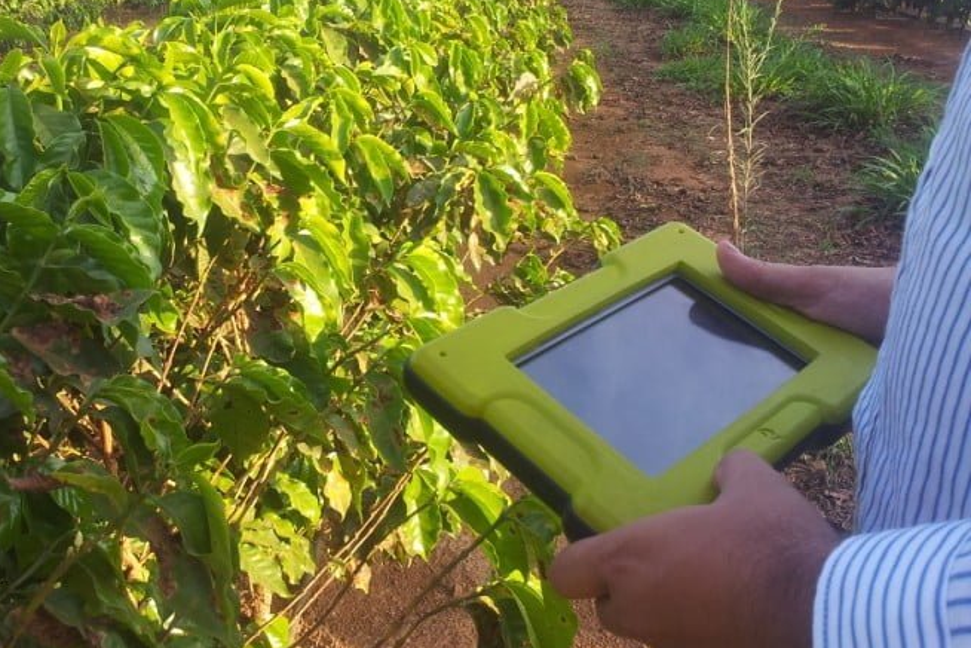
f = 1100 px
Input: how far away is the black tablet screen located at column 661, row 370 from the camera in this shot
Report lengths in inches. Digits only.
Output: 25.5
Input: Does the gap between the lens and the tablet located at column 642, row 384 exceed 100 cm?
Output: no
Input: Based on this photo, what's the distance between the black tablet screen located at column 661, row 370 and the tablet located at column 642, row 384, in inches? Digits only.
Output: 0.8
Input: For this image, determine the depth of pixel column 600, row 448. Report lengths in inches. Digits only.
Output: 22.8
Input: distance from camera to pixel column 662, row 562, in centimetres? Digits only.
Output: 52.4
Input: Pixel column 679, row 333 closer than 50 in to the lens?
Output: yes
